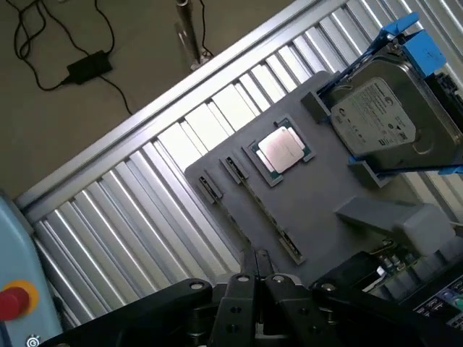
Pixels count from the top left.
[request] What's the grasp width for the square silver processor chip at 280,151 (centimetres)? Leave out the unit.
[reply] 5.0
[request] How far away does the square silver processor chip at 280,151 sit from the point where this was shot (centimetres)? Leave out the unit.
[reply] 31.8
